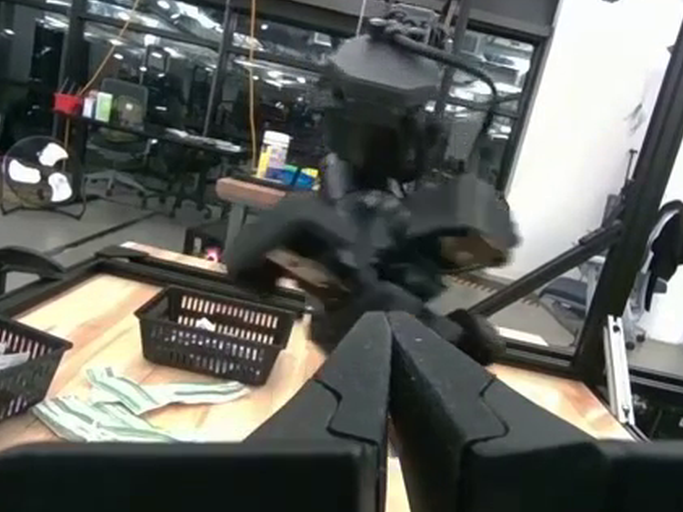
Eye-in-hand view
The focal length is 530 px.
> What's the depth of the spot at (287, 394) in this frame? Give it in centimeters.
It's 52.9 cm away.
> Find the depth of the spot at (665, 266). Give it in centimeters.
268.0 cm.
> I'm trying to figure out if the spot at (456, 503) or the spot at (265, 187) is closer to the camera. Which?
The spot at (456, 503) is closest.
> From the viewpoint of this shot, is the spot at (62, 373) under 22 cm away?
Nope
> If you stretched a string from the spot at (265, 187) straight to the spot at (456, 503), how long would it be? Give it in centimeters.
Around 185.9 cm.
> Along the viewing direction, how far away is the spot at (677, 352)? Give it in centimeters.
I'd say 334.8 cm.
